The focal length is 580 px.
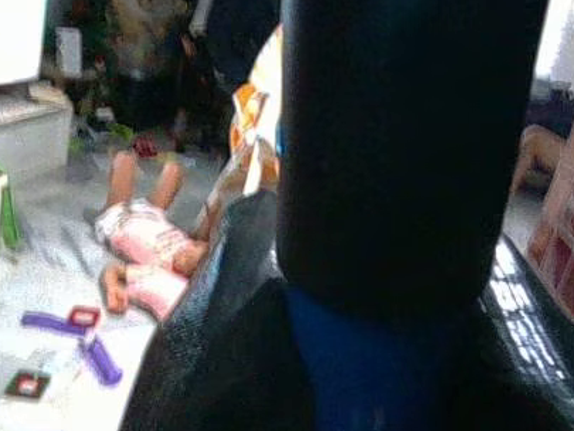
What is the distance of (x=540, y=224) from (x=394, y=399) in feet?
1.908

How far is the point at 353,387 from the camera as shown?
0.203 feet

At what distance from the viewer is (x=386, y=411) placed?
0.063 metres

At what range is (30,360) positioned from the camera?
1308 mm

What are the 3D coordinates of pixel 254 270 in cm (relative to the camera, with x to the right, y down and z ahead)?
(-0.4, 0.6, 6.5)

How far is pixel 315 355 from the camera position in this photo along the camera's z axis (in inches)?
2.44

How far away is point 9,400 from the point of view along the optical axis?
3.914ft

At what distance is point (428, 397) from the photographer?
6.3 centimetres

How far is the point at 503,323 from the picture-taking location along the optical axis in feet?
0.200

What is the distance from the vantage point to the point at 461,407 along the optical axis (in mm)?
62

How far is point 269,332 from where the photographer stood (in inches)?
2.39

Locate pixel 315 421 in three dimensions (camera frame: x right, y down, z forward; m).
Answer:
(0.003, 0.023, 0.065)

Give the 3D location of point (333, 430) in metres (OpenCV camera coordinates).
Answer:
(0.005, 0.024, 0.065)
